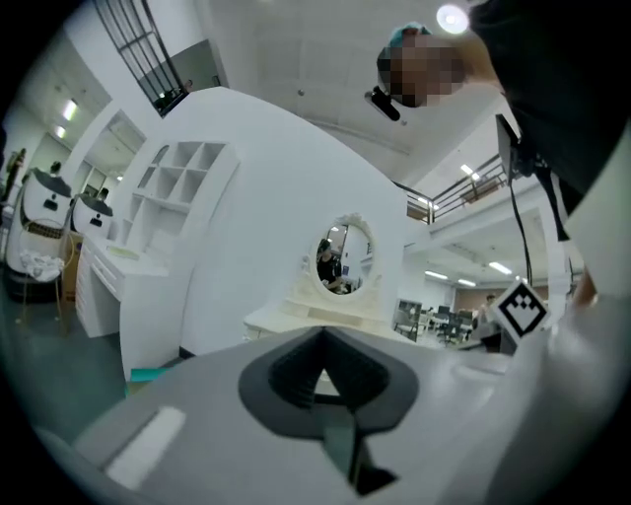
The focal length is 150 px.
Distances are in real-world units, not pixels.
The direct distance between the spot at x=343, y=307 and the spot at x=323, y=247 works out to 46 centimeters.
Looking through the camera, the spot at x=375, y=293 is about 105 centimeters away.
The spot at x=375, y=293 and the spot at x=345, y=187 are 90 centimeters apart.
